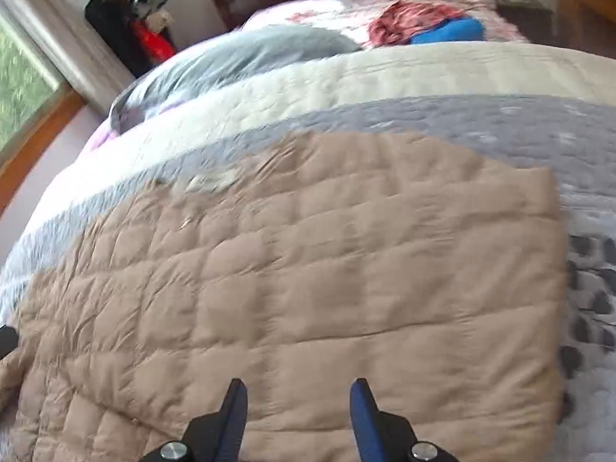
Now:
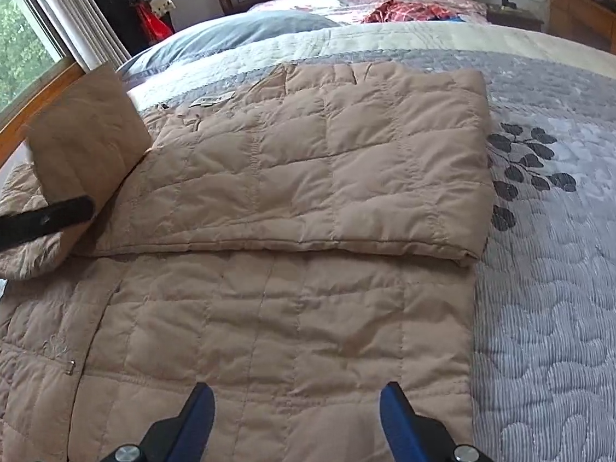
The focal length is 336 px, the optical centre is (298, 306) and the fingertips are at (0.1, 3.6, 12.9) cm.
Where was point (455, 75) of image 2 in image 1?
[523, 187]
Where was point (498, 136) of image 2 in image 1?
[567, 263]
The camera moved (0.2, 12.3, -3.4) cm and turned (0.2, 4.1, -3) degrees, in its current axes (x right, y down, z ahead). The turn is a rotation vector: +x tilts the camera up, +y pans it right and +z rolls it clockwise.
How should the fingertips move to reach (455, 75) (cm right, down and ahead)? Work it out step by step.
In image 1: (523, 187)
Lens distortion: too large to triangulate
Depth by eye ≈ 20.1 cm
Right of the camera ≈ 12.7 cm
Down from the camera ≈ -18.7 cm
Offset = (right, down, depth) - fingertips = (12.7, -18.7, 20.1) - (0.1, 3.6, 12.9) = (12.6, -22.3, 7.2) cm
Would the fingertips close on that exact spot? no
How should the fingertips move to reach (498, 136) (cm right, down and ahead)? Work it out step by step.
In image 1: (567, 263)
Lens distortion: too large to triangulate
Depth by eye ≈ 21.8 cm
Right of the camera ≈ 16.8 cm
Down from the camera ≈ -14.3 cm
Offset = (right, down, depth) - fingertips = (16.8, -14.3, 21.8) - (0.1, 3.6, 12.9) = (16.7, -17.9, 8.9) cm
Would the fingertips close on that exact spot? no
